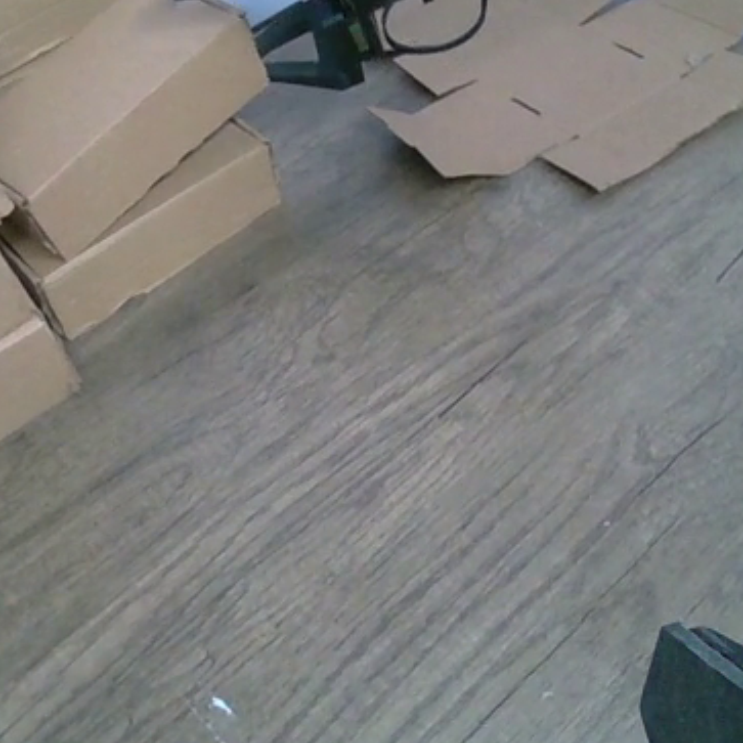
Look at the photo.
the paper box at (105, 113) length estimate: 16.3 centimetres.
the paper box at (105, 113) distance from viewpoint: 45.7 centimetres.
